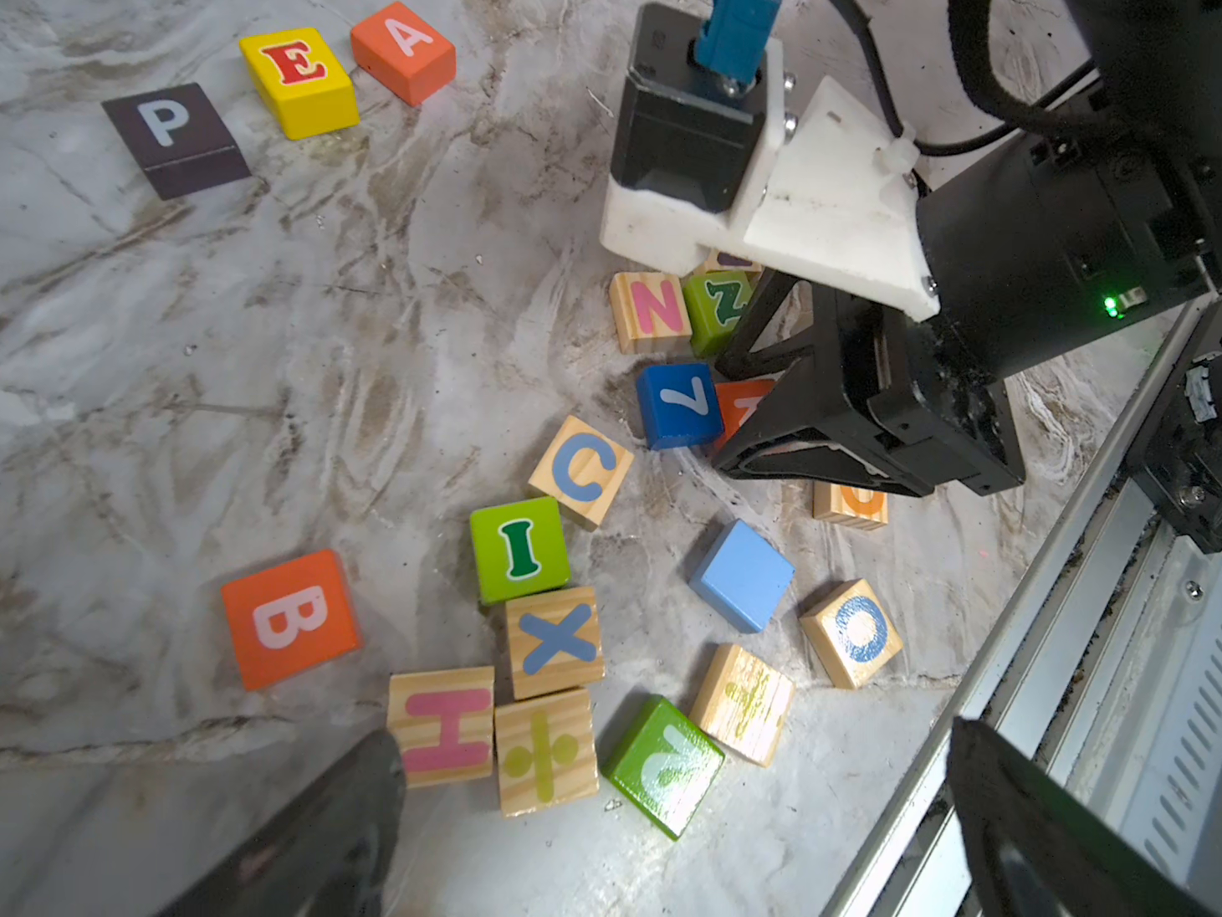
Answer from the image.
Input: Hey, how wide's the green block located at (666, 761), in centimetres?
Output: Side to side, the width of the green block located at (666, 761) is about 3.2 centimetres.
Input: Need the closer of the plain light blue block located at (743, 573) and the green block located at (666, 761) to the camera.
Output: Looking at the plain light blue block located at (743, 573) and the green block located at (666, 761), the camera sits closer to the green block.
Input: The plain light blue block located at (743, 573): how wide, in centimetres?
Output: Side to side, the width of the plain light blue block located at (743, 573) is about 3.3 centimetres.
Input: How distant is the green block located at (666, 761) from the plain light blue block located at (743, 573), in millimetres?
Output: From the plain light blue block located at (743, 573) to the green block located at (666, 761) it is 66 millimetres.
